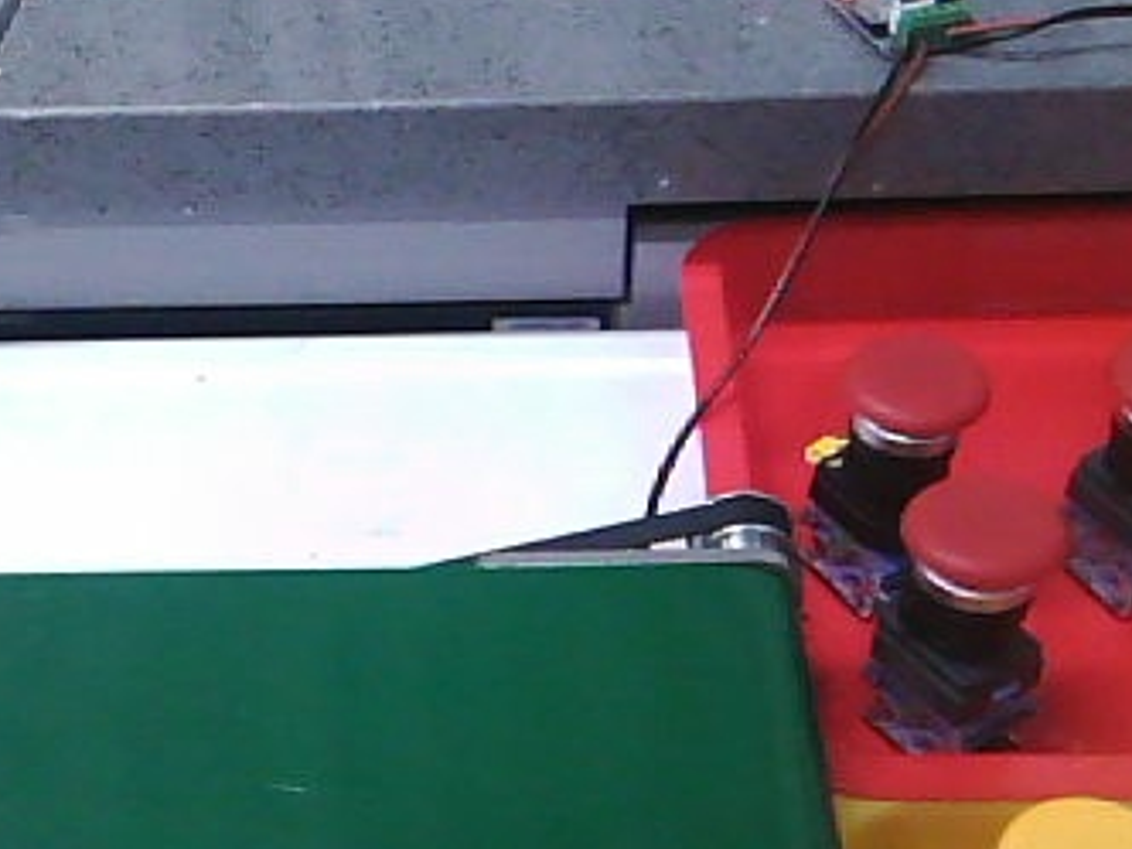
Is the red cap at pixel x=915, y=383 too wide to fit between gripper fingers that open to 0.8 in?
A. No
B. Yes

B

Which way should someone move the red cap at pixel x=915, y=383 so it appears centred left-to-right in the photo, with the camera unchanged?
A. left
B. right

A

